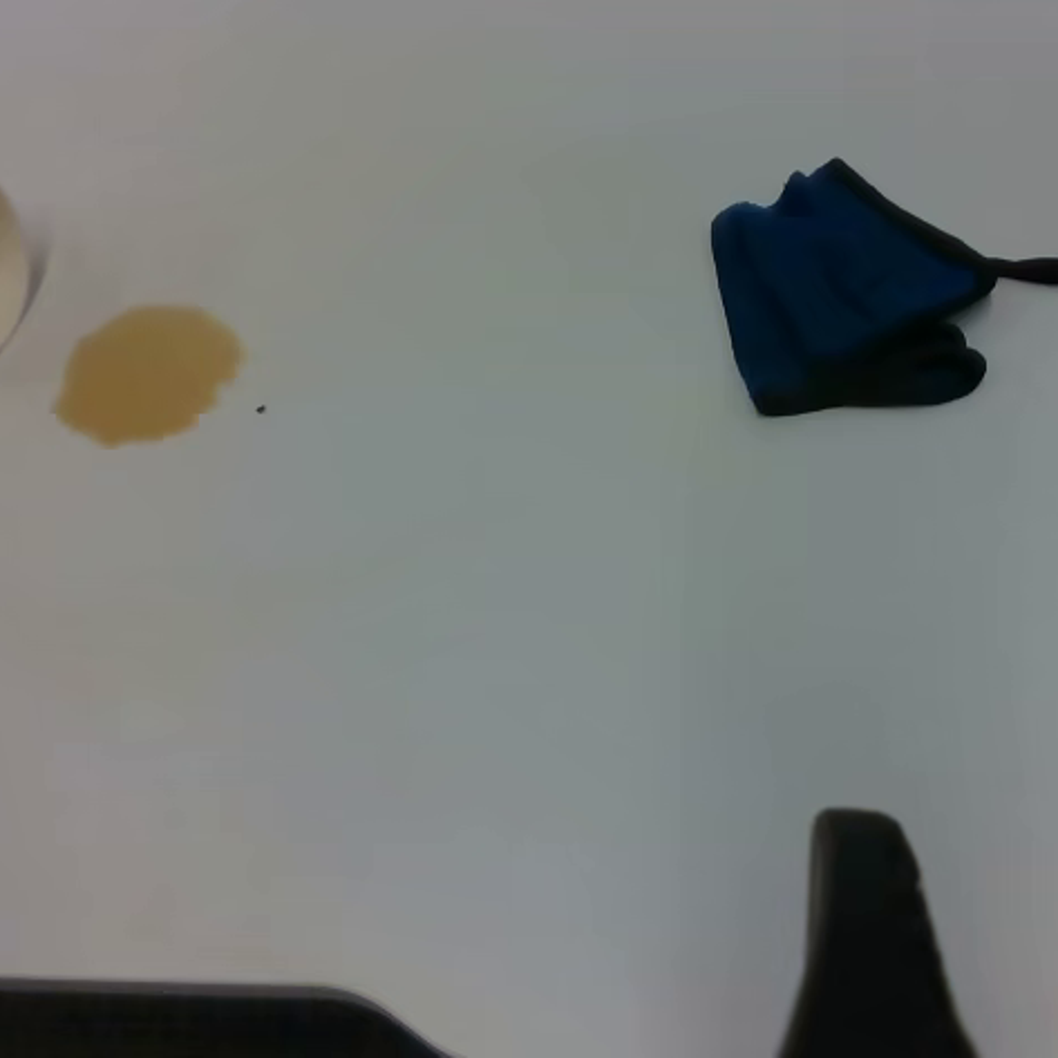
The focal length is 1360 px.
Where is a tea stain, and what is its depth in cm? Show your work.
Position in the image: (144, 376)
Edge pixels: (89, 436), (202, 311)
Size in pixels = sqrt((202 - 89)^2 + (436 - 311)^2) = 169 px
True size: about 7.9 cm
Depth = focal length * true size / size in pixels = 1360 * 7.9 / 169 = 63.6 cm
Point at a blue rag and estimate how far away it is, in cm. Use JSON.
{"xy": [839, 287], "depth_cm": 61.0}
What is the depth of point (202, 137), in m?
0.696
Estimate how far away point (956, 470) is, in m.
0.566
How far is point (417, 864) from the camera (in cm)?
48.3
